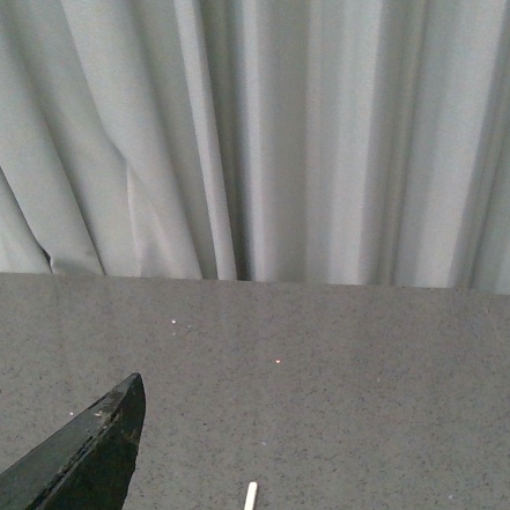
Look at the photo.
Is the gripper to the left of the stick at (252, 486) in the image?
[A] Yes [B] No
B
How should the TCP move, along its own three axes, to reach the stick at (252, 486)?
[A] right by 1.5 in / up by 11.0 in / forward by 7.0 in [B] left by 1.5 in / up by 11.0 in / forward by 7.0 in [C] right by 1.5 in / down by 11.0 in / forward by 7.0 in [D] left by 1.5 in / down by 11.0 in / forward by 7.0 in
D
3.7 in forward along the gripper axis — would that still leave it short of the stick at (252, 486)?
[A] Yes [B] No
A
